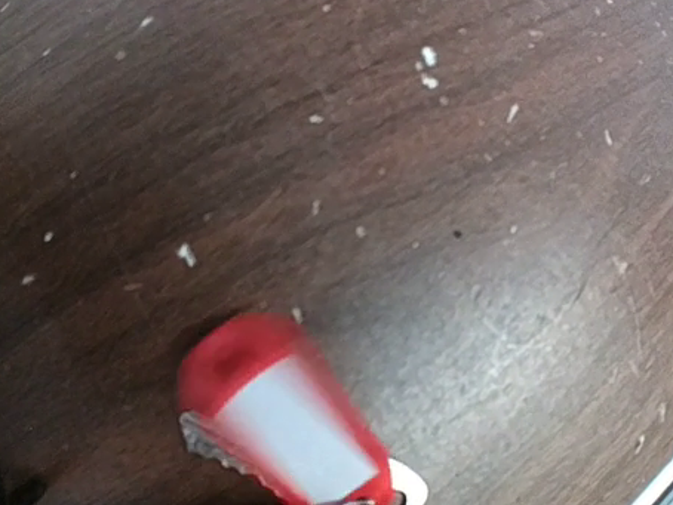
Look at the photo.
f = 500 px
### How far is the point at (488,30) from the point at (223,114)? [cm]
6.8 cm

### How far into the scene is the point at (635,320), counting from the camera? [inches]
4.3 in

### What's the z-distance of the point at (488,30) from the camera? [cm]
11.3 cm

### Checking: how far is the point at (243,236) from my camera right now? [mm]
98 mm

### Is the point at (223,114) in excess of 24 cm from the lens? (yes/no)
no

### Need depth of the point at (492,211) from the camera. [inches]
4.2 in

